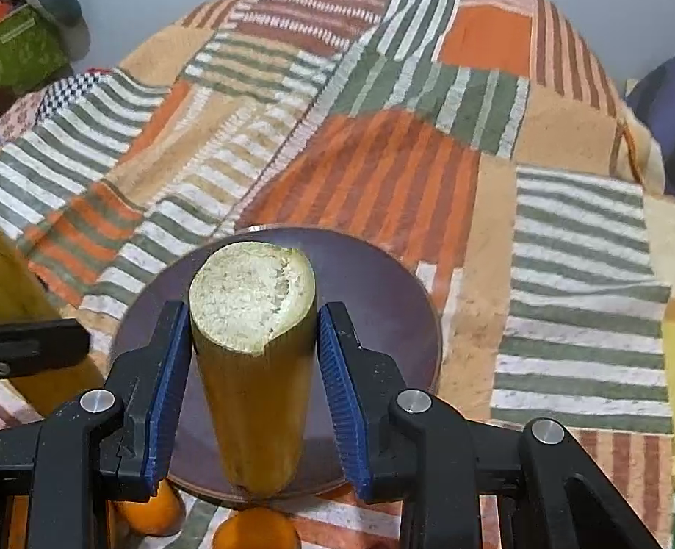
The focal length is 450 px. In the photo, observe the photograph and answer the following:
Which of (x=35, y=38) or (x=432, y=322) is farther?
(x=35, y=38)

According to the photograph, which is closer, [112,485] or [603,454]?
[112,485]

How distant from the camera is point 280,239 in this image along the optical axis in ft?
1.032

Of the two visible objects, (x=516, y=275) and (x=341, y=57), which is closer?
(x=516, y=275)

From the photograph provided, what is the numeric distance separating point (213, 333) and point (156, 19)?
1577 millimetres

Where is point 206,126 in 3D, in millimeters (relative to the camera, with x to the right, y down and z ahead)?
(-132, -151, 433)

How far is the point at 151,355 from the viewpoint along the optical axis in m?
0.092

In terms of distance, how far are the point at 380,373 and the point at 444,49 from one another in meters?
0.503

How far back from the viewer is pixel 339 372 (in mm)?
96

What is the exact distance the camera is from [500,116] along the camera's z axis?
428 millimetres

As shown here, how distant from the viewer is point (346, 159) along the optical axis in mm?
386

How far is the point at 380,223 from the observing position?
33.4 cm

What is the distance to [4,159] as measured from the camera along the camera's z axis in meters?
0.363

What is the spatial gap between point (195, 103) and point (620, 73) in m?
1.425

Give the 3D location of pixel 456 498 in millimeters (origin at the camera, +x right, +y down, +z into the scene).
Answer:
(19, 35, 62)

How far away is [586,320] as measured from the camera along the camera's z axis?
0.860ft

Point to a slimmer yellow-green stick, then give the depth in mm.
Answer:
(256, 381), 112 mm

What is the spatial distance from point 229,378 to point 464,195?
28.3 cm
